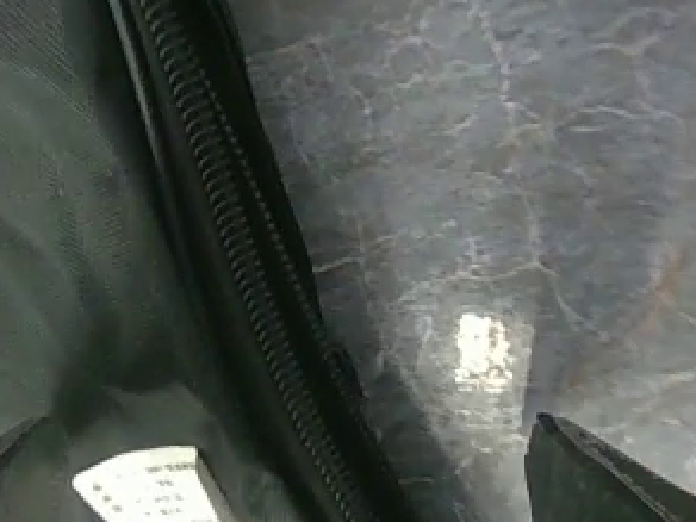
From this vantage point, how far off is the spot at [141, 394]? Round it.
Around 15 centimeters.

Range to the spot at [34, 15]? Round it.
Around 13 centimeters.

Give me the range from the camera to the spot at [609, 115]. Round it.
The spot at [609, 115] sits about 13 centimeters away.

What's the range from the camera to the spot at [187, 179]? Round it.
I'd estimate 13 centimeters.

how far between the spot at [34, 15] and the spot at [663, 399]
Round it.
That's roughly 11 centimeters.

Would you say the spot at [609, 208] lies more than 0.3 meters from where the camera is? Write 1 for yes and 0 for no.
0

